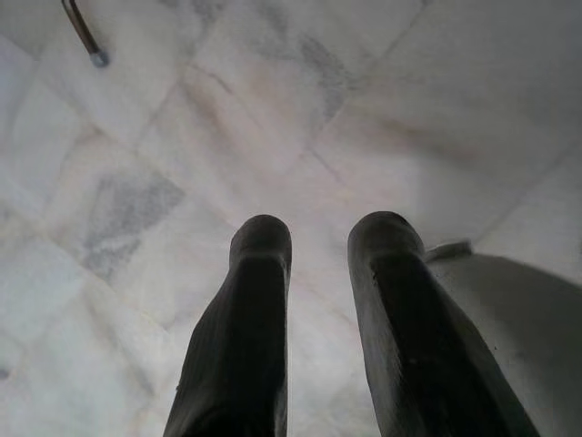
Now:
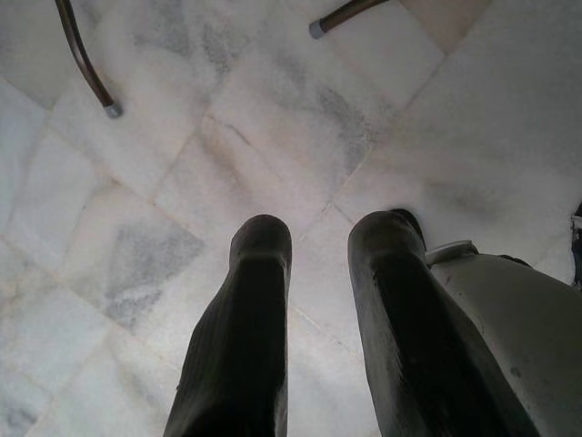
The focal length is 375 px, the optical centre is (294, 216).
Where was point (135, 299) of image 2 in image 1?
[114, 248]
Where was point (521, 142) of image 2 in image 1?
[497, 90]
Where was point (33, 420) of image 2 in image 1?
[6, 374]
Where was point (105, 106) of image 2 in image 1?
[91, 53]
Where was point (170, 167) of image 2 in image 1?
[153, 115]
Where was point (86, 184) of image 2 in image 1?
[70, 133]
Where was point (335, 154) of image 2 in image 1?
[314, 102]
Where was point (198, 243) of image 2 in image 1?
[178, 192]
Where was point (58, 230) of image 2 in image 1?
[40, 180]
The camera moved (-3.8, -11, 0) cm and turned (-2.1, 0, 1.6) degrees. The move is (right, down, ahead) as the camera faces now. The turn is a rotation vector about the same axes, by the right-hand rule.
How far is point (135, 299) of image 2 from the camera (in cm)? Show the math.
Same point in image 1: (114, 248)
Lens distortion: small
Without the rotation = (114, 248) rotated by (2.1, 0, -1.6) degrees = (115, 239)
Parallax in y = 239 - 299 = -60 px
Pixels from centre = 239 - 216 = 23 px
Depth = (focal length * move down - pixels from centre * move ahead) / parallax = (375 * (-11) - 23 * 0) / (-60) = (-4125 - 0) / (-60) = -4125 / (-60) = 68.8 cm
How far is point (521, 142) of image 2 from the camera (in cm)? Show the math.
Same point in image 1: (497, 90)
Lens distortion: small
Without the rotation = (497, 90) rotated by (2.1, 0, -1.6) degrees = (496, 69)
Parallax in y = 69 - 142 = -73 px
Pixels from centre = 69 - 216 = -147 px
Depth = (focal length * move down - pixels from centre * move ahead) / parallax = (375 * (-11) - (-147) * 0) / (-73) = (-4125 - 0) / (-73) = -4125 / (-73) = 56.5 cm
